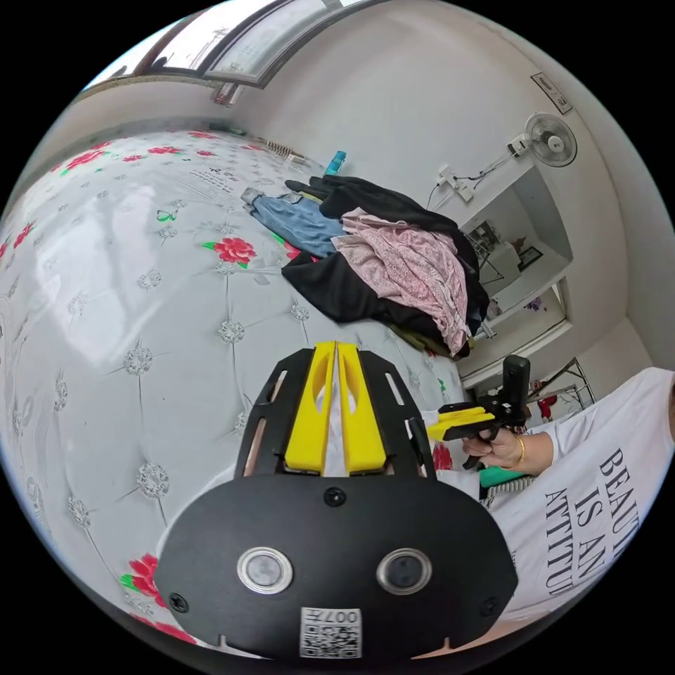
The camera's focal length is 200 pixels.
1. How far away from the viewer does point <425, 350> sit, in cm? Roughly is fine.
Looks like 57 cm.
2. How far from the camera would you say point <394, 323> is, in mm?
That's 492 mm.
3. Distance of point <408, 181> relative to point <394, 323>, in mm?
~1542 mm
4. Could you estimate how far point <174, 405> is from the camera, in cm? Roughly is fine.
17 cm.
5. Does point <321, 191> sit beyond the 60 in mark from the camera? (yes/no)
no
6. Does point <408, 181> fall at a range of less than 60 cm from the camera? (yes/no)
no
